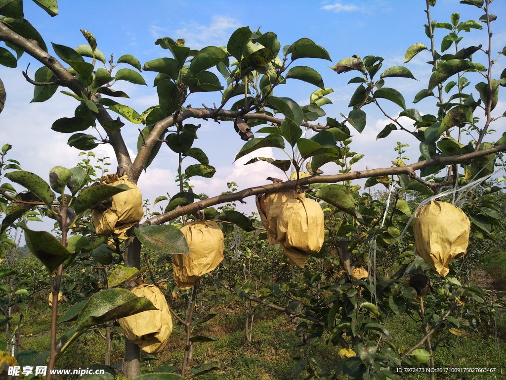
the green leaf @ 110,307 observed depth ... 505 millimeters.
the bagged pear @ 441,234 observed depth ... 676 millimeters.
the thick tree branch @ 194,114 observed depth ... 854 millimeters.
point 72,81 observed depth ... 759 millimeters.
